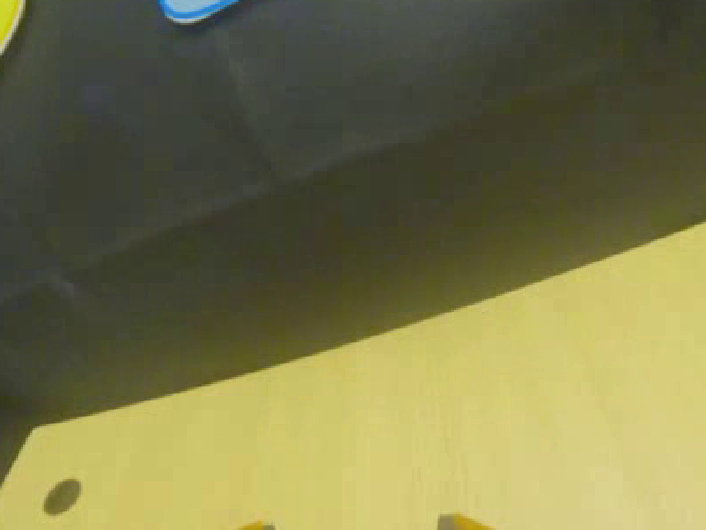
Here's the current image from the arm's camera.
depth to point column 368, row 249 (centimeters) ... 50.2
depth to point column 9, row 22 (centimeters) ... 42.9
depth to point column 539, row 233 (centimeters) ... 47.0
depth to point column 220, row 492 (centimeters) ... 38.7
depth to point column 462, row 405 (centimeters) ... 37.4
depth to point column 696, row 522 (centimeters) ... 21.6
depth at point column 701, row 201 (centimeters) ... 43.5
